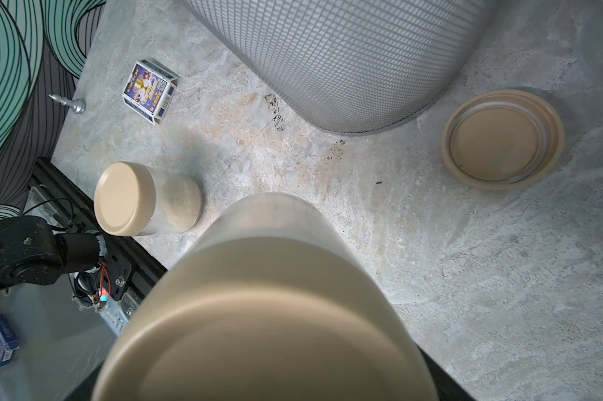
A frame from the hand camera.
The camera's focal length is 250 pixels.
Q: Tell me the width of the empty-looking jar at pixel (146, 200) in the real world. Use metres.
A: About 0.079 metres
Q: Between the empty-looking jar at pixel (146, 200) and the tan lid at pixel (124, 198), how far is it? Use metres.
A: About 0.030 metres
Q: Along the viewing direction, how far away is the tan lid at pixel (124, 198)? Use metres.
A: About 0.292 metres
